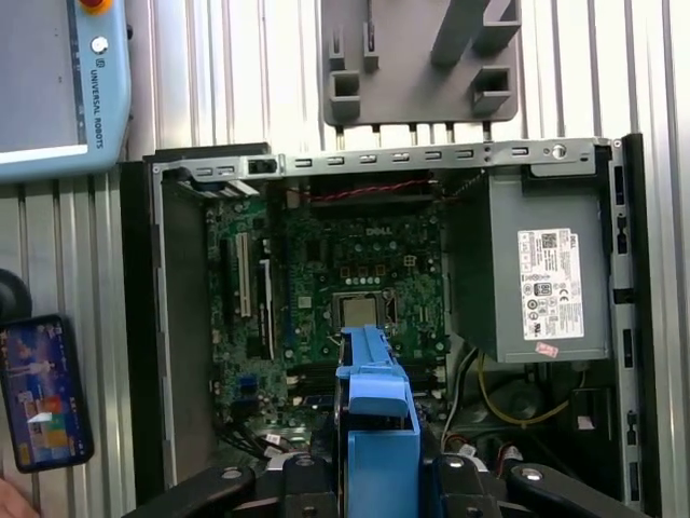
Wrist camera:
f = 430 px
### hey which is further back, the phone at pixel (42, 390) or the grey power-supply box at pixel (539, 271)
phone

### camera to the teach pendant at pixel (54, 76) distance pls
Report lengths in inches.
17.3

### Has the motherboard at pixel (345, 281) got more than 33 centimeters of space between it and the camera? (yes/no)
Yes.

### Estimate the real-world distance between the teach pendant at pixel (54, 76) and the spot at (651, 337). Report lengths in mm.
587

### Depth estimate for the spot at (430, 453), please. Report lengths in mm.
126

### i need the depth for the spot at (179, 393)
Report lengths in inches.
12.7

